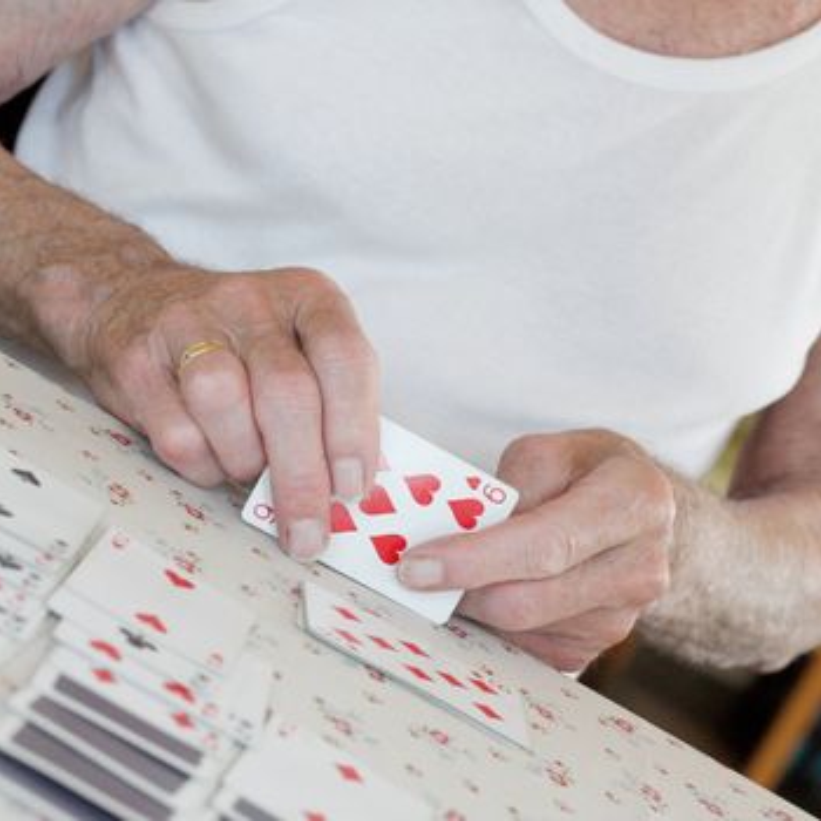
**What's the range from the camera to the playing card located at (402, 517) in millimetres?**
891

